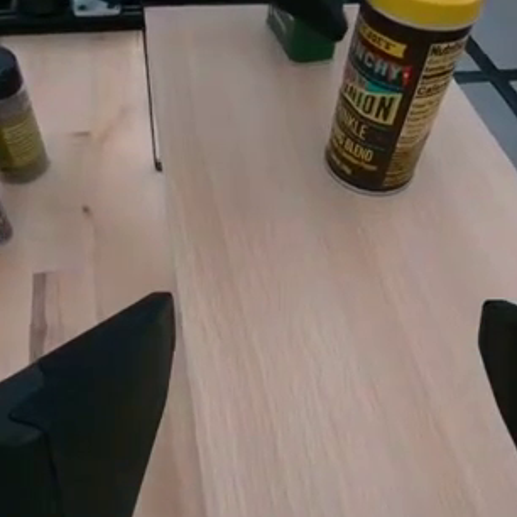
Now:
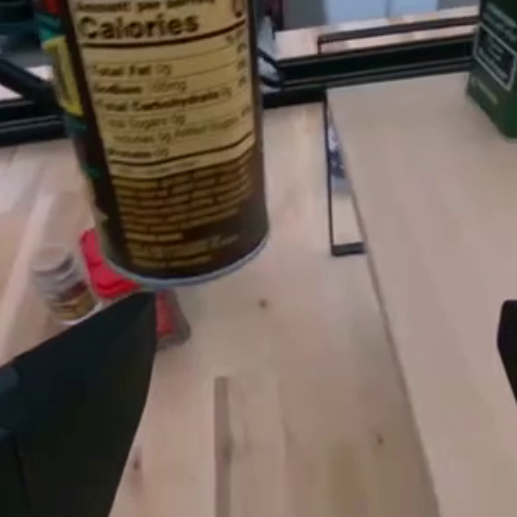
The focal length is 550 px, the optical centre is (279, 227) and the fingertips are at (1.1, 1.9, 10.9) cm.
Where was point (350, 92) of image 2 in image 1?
[163, 12]
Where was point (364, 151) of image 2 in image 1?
[171, 73]
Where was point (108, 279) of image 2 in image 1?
out of view
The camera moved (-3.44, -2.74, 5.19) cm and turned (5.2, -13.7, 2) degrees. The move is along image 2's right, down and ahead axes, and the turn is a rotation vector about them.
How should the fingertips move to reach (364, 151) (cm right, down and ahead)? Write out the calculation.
In image 1: (171, 73)
Lens distortion: small
Without the rotation = (171, 73) rotated by (-5.2, 13.7, -2) degrees = (301, 130)
Disparity in x = 301 - 364 = -63 px
Pixels from centre = 301 - 279 = 22 px
Depth = (focal length × move right - pixels from centre × move ahead) / disparity = (550 × (-3.44) - 22 × 5.19) / (-63) = (-1892 - 114.18) / (-63) = -2006.18 / (-63) = 31.8 cm
Right of the camera = (x - centre x) × depth / focal length = (364 - 279) × 31.8 / 550 = 4.9 cm
Down from the camera = (y - centre y) × depth / focal length = (151 - 227) × 31.8 / 550 = -4.4 cm
From the fingertips = (right, down, depth) - fingertips = (4.9, -4.4, 31.8) - (1.1, 1.9, 10.9) = (3.8, -6.3, 20.9) cm
Between the fingers? no
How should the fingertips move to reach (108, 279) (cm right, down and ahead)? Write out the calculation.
In image 1: out of view, so can't triangulate
Depth by eye ≈ 34.7 cm
Right of the camera = (x - centre x) × depth / focal length = (108 - 279) × 34.7 / 550 = -10.8 cm
Down from the camera = (y - centre y) × depth / focal length = (279 - 227) × 34.7 / 550 = 3.3 cm
From the fingertips = (right, down, depth) - fingertips = (-10.8, 3.3, 34.7) - (1.1, 1.9, 10.9) = (-11.9, 1.4, 23.8) cm
Between the fingers? no
